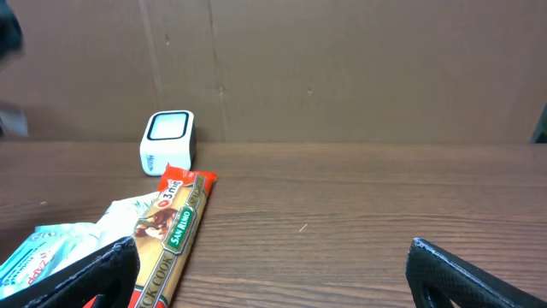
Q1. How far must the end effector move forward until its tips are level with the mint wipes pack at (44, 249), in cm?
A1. ~16.1 cm

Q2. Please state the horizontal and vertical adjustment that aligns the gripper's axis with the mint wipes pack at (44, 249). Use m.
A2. 0.254 m to the left and 0.155 m down

